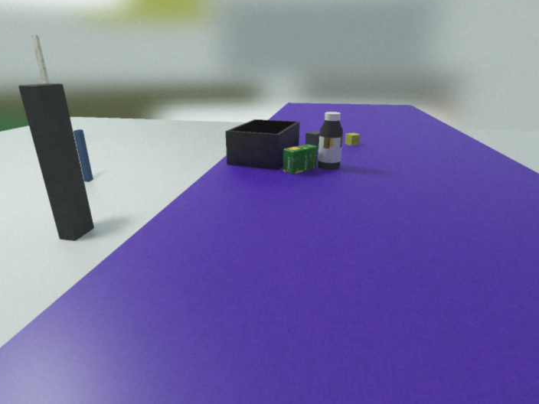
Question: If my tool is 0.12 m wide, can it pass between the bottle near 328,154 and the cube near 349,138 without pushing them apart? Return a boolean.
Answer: True

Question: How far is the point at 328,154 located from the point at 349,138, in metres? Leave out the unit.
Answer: 0.24

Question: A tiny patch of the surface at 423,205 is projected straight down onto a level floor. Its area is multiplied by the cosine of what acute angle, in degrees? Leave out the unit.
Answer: 0

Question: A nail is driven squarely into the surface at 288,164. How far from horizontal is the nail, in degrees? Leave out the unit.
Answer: 0

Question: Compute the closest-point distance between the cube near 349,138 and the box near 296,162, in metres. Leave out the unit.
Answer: 0.23

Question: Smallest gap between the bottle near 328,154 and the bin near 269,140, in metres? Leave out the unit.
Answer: 0.07

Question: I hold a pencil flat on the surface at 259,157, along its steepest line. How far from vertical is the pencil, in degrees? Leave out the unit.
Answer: 0

